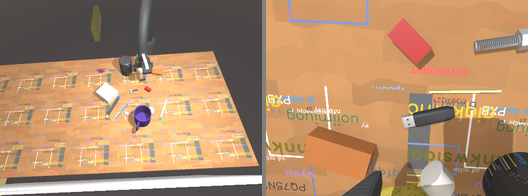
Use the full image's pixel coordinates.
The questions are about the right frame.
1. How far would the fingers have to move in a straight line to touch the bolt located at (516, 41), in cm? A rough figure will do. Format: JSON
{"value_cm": 13}
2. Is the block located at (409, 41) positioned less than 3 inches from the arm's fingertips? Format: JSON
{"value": false}
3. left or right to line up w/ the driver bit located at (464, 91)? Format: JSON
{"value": "right"}
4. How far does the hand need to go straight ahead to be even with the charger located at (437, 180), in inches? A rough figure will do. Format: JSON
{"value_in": 2}
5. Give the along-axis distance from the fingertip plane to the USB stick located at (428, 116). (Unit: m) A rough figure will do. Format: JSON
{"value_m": 0.07}
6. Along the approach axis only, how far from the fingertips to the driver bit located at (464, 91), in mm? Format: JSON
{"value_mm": 76}
